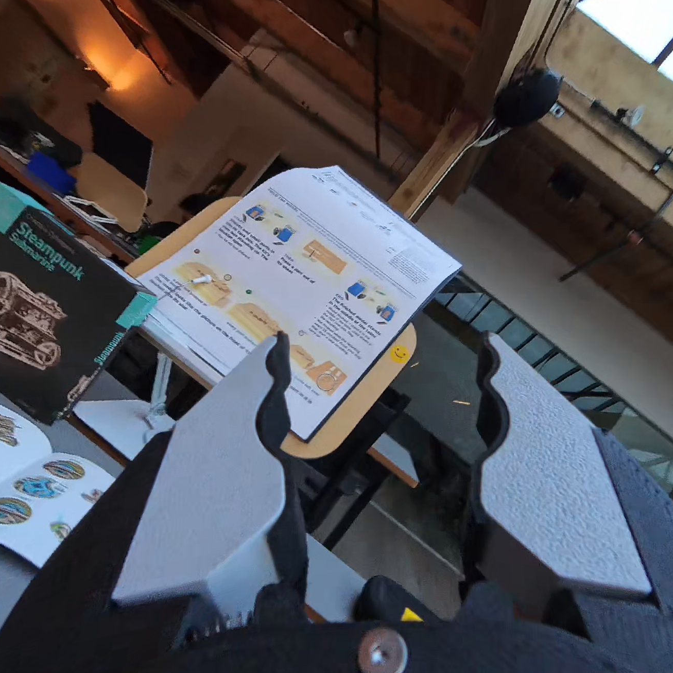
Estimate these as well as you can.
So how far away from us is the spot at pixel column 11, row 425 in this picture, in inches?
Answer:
16.1
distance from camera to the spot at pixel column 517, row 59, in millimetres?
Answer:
2605
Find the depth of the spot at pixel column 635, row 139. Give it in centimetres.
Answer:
278.0
